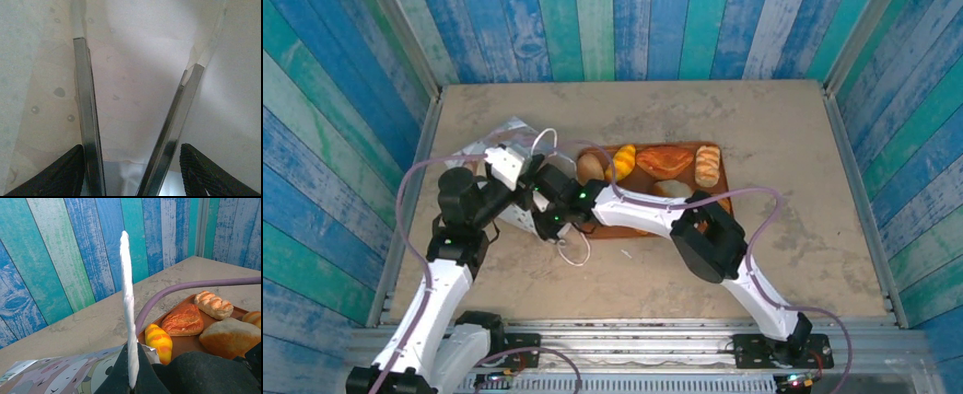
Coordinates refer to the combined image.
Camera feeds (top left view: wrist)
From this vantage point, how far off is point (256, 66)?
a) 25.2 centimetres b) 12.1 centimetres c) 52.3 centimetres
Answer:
b)
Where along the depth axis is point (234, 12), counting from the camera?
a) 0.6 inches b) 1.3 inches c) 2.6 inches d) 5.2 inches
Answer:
d)
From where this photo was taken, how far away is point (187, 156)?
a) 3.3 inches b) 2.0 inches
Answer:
a)
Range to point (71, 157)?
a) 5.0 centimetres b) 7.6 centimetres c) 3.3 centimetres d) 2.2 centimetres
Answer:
b)
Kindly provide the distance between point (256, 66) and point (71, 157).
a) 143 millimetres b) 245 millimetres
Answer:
a)
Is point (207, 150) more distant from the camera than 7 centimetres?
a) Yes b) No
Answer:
a)
